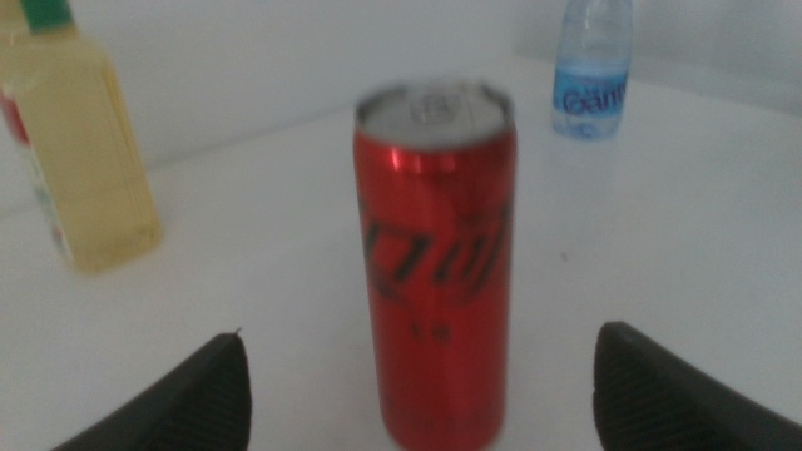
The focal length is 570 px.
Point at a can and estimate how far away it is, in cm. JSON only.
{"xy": [435, 263], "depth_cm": 18.7}
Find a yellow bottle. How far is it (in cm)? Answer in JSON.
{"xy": [82, 150], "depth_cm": 33.3}
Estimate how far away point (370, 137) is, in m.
0.178
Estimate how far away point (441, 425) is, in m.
0.228
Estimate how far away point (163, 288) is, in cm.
36.9
